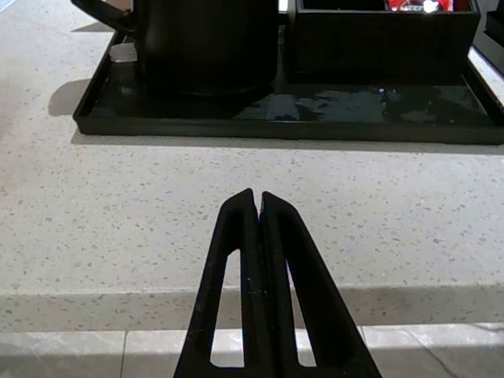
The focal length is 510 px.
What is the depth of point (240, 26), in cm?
43.0
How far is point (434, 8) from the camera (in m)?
0.49
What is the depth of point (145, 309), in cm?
31.5
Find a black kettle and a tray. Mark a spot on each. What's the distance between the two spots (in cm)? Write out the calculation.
Black kettle: at (201, 23), depth ~ 42.5 cm
Tray: at (454, 113), depth ~ 44.4 cm
Gap across the image ~ 23.3 cm
Depth gap = 44.4 - 42.5 = 1.9 cm
Total distance = sqrt(gap across the image**2 + depth gap**2) = sqrt(23.3**2 + 1.9**2) = 23.4 cm
